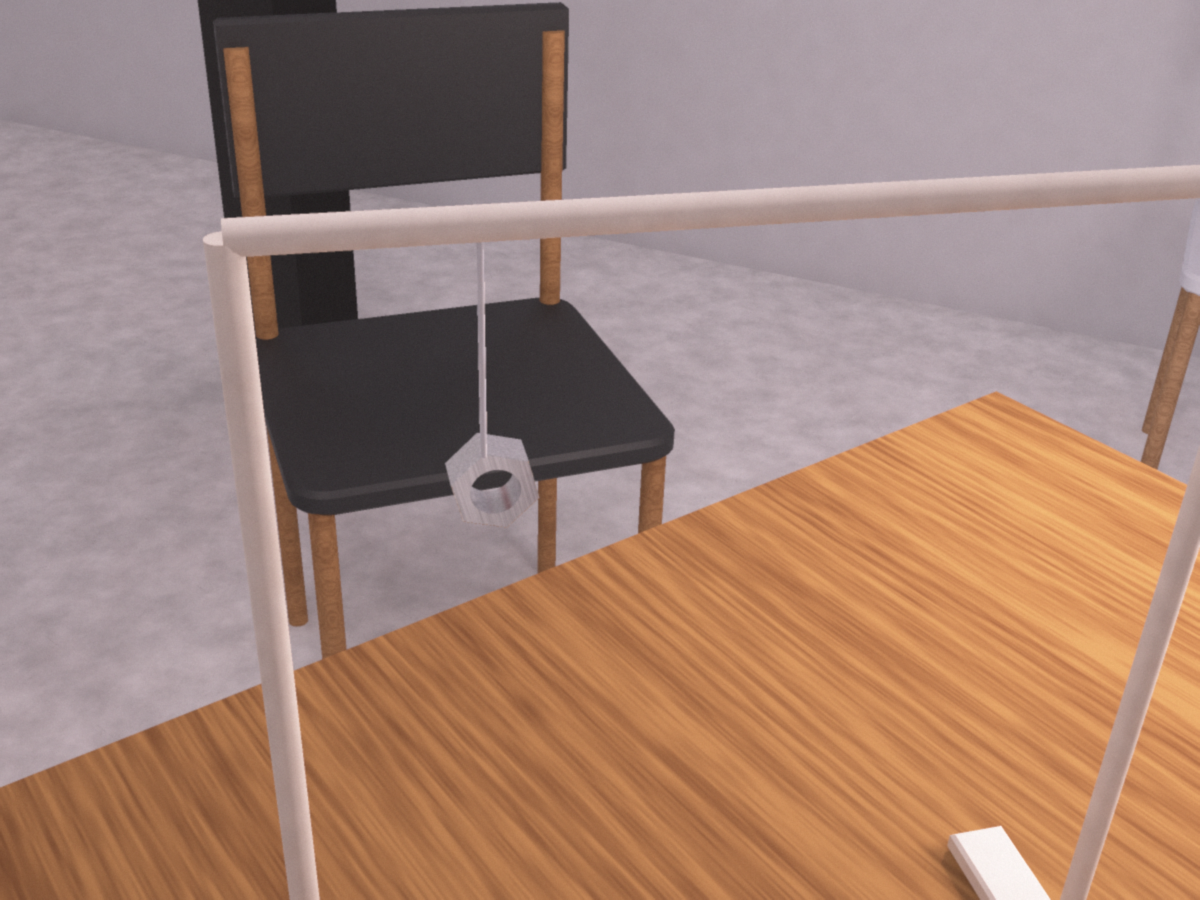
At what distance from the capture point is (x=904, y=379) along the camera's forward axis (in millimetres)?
2619

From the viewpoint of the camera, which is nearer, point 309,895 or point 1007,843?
point 309,895

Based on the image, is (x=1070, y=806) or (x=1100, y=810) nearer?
(x=1100, y=810)

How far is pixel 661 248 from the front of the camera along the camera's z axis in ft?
10.407

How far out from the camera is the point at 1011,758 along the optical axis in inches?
29.64

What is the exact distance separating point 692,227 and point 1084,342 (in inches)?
103.42

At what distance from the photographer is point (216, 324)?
1.183 feet

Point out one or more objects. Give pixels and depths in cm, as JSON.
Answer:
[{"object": "nut", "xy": [497, 501], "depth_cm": 42.3}]

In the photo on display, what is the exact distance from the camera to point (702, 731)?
764mm

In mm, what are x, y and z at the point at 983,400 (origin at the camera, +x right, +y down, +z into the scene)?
(335, -43, 1135)

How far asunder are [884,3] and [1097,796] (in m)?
2.410

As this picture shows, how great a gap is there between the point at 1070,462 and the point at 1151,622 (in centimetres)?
55.4

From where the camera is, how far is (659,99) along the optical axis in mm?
2998

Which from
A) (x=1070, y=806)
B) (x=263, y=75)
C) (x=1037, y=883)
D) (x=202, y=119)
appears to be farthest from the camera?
(x=202, y=119)

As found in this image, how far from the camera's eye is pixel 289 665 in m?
0.425

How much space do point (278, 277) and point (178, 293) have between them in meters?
0.643

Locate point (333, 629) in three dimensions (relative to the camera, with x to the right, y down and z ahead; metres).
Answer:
(-0.294, 0.198, 1.434)

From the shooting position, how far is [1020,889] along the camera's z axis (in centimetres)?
65.5
